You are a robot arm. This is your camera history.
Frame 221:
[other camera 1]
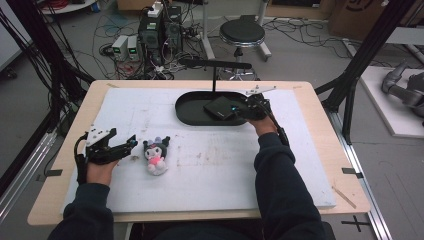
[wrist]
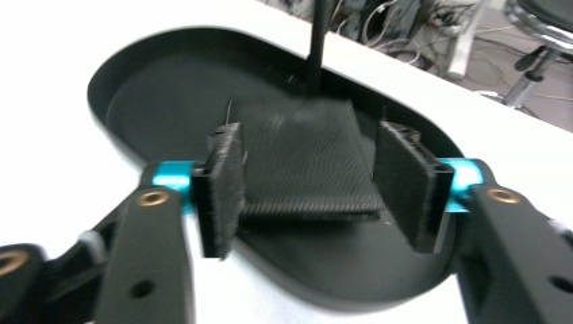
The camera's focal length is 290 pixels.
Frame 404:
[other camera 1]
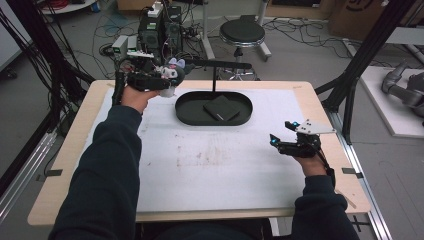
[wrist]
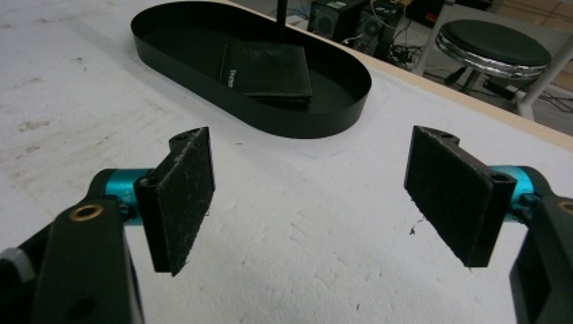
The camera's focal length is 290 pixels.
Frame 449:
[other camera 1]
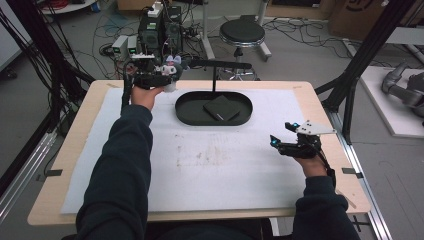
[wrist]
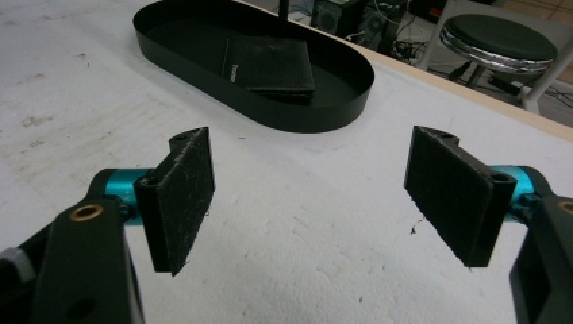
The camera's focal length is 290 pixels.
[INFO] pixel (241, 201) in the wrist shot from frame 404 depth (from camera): 213 mm.
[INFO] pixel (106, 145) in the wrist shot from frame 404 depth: 236 mm.
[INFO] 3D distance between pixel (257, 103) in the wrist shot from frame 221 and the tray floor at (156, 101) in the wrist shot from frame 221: 92 mm.
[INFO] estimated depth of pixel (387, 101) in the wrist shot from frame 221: 222 mm.
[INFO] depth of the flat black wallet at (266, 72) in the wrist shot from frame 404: 315 mm.
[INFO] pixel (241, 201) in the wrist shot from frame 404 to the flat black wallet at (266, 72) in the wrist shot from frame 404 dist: 162 mm.
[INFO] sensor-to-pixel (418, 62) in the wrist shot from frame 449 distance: 1681 mm.
